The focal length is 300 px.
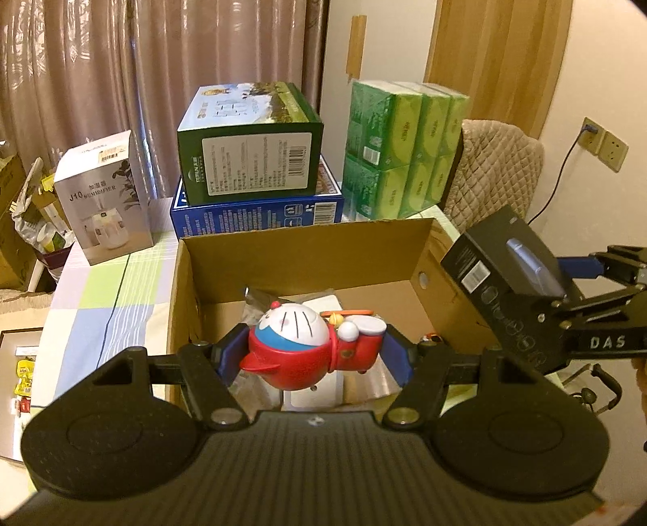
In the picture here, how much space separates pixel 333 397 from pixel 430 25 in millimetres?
706

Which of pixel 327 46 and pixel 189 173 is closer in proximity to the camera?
pixel 189 173

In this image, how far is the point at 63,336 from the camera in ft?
1.074

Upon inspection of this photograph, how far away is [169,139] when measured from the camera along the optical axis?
1.249 m

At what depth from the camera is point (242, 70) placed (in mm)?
1125

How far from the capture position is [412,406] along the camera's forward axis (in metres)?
0.064

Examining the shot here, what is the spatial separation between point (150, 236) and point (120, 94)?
1.046 metres

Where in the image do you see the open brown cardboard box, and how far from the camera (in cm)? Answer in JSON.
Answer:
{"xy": [303, 255], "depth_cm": 38.2}

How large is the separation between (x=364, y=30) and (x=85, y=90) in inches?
48.37

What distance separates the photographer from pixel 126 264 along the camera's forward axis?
1.471 ft

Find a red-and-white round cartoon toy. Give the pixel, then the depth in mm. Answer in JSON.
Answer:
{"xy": [311, 348], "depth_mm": 126}

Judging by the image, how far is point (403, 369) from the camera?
111 mm

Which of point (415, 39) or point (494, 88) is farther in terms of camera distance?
point (494, 88)

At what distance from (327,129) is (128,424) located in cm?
130.5

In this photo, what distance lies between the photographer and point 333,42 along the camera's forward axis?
982 mm

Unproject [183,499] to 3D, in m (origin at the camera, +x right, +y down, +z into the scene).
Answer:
(-0.022, 0.041, 0.034)

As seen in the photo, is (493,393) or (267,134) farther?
(267,134)

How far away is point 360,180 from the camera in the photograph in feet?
1.678

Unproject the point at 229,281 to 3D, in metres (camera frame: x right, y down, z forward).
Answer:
(-0.113, 0.033, 0.385)
